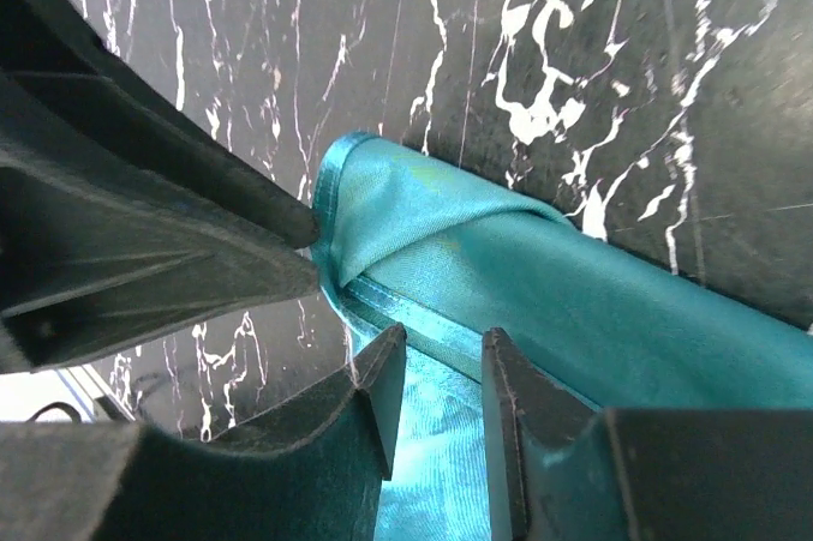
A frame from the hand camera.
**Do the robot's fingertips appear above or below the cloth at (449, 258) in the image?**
below

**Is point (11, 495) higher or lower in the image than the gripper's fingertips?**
lower

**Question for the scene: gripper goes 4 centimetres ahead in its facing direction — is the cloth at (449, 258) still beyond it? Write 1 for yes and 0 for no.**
0

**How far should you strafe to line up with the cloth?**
right 0.3 centimetres

